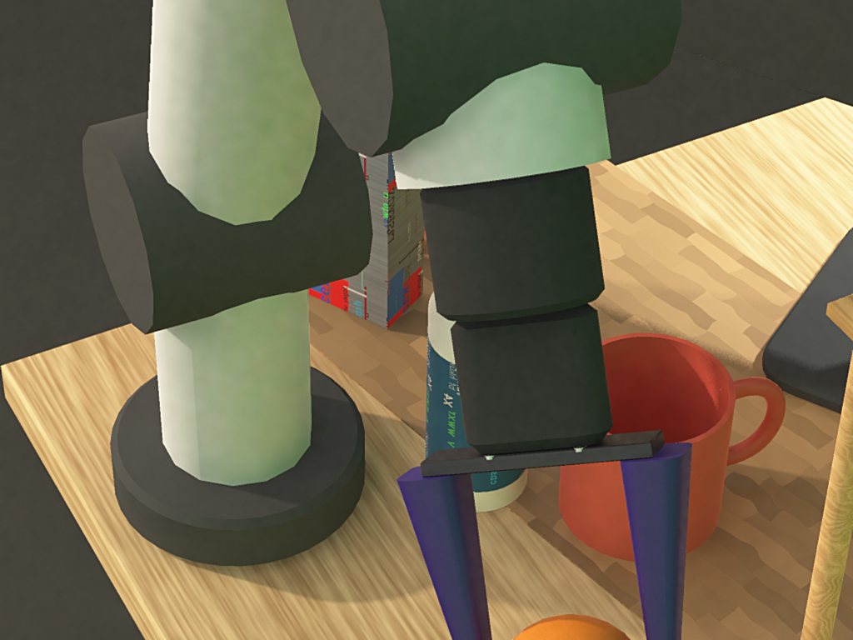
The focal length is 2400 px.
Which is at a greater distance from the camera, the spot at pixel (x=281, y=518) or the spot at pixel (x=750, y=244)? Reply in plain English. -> The spot at pixel (x=750, y=244) is further away.
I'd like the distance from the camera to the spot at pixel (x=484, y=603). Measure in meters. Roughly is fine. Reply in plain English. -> It's about 0.9 meters away.
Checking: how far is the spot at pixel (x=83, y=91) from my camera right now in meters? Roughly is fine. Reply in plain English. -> I'd estimate 2.8 meters.
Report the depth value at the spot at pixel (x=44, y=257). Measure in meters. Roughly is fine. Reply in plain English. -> About 2.5 meters.
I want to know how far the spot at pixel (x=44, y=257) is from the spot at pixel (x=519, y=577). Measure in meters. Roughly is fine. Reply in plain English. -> Estimated: 1.4 meters.
